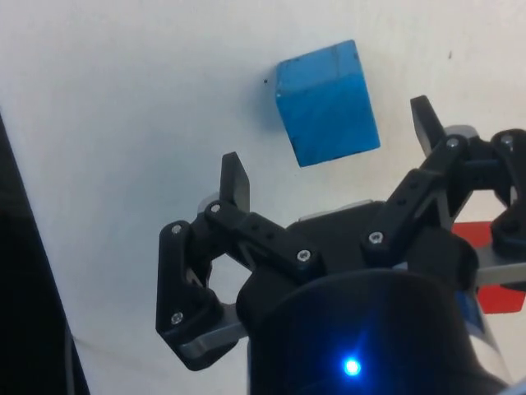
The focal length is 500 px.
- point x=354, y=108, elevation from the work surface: 50 mm.
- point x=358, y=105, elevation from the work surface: 51 mm.
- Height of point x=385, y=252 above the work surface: 205 mm.
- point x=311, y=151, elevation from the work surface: 50 mm.
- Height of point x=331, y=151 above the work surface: 51 mm.
